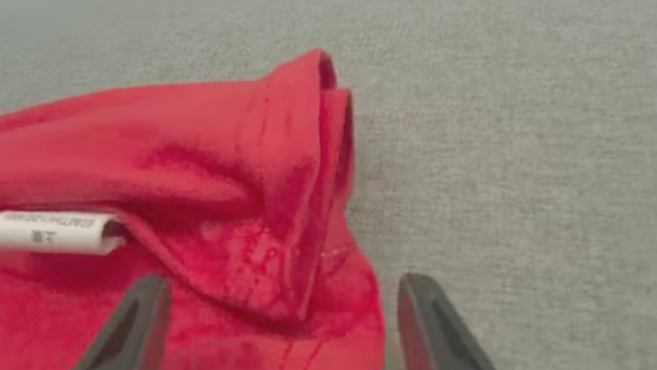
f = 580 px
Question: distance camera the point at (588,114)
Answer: 18 cm.

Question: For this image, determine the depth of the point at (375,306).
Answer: 12 cm.

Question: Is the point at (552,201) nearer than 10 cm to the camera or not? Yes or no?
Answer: No.

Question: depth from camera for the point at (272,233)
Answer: 12 cm.

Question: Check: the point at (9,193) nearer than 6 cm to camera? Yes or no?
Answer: No.

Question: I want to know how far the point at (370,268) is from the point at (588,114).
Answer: 9 cm.

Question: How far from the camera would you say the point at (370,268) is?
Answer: 13 cm.

